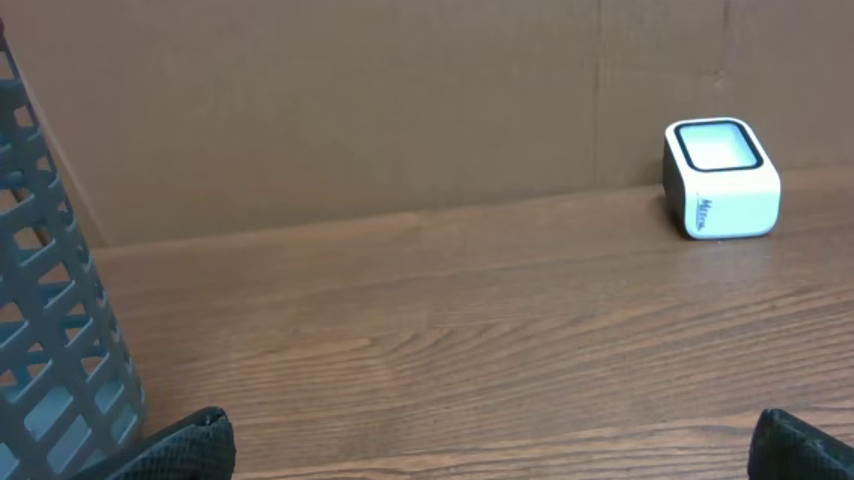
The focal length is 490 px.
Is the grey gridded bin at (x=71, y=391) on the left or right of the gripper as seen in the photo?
left
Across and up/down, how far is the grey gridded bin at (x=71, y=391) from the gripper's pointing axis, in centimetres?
20.4 to the left and 9.1 down
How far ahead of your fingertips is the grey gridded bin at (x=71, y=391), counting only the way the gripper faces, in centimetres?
11.7
